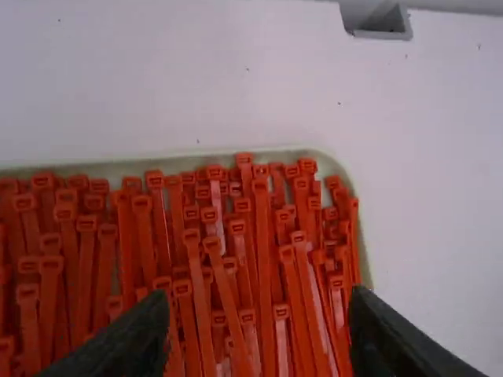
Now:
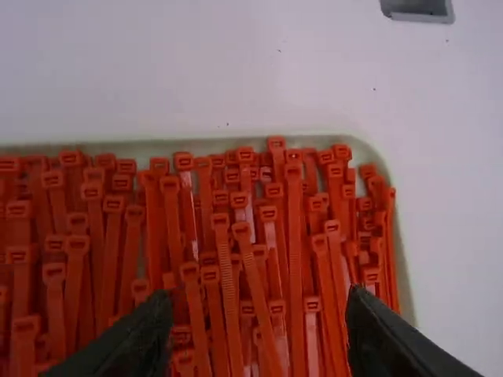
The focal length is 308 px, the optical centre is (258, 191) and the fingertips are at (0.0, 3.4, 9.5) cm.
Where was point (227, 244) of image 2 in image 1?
[198, 258]
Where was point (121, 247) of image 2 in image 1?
[95, 265]
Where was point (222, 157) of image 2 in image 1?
[192, 174]
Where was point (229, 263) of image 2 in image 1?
[200, 276]
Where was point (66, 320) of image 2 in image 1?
[41, 340]
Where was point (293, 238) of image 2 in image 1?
[262, 249]
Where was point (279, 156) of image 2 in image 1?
[247, 172]
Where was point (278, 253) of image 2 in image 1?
[248, 264]
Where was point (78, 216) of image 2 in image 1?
[51, 237]
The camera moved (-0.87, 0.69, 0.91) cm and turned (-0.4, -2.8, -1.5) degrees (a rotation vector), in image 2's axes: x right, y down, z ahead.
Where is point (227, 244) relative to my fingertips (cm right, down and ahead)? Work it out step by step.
Match in image 1: (198, 258)
Lens distortion: small
With the camera's turn undone = (198, 258) rotated by (0.4, 2.8, 1.5) degrees = (212, 254)
Shift in x = 212 - 227 = -15 px
Pixels from centre = 212 - 258 = -46 px
Depth = (focal length * move right - pixels from centre * move ahead) / shift = (308 * (-0.87) - (-46) * 0.91) / (-15) = (-267.96 - (-41.86)) / (-15) = -226.1 / (-15) = 15.1 cm
Right of the camera = (x - centre x) * depth / focal length = (227 - 258) * 15.1 / 308 = -1.5 cm
Down from the camera = (y - centre y) * depth / focal length = (244 - 191) * 15.1 / 308 = 2.6 cm
From the fingertips = (right, down, depth) - fingertips = (-1.5, 2.6, 15.1) - (0.0, 3.4, 9.5) = (-1.5, -0.8, 5.6) cm
Would closing now pinch that exact spot? no
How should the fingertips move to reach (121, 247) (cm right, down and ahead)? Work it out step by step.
Match in image 1: (95, 265)
Lens distortion: small
With the camera's turn undone = (95, 265) rotated by (0.4, 2.8, 1.5) degrees = (112, 257)
Shift in y = 257 - 247 = 10 px
Pixels from centre = 257 - 191 = 66 px
Depth = (focal length * move down - pixels from centre * move ahead) / shift = (308 * 0.69 - 66 * 0.91) / 10 = (212.52 - 60.06) / 10 = 152.46 / 10 = 15.2 cm
Right of the camera = (x - centre x) * depth / focal length = (121 - 258) * 15.2 / 308 = -6.8 cm
Down from the camera = (y - centre y) * depth / focal length = (247 - 191) * 15.2 / 308 = 2.8 cm
From the fingertips = (right, down, depth) - fingertips = (-6.8, 2.8, 15.2) - (0.0, 3.4, 9.5) = (-6.8, -0.6, 5.7) cm
Would closing now pinch that exact spot? no
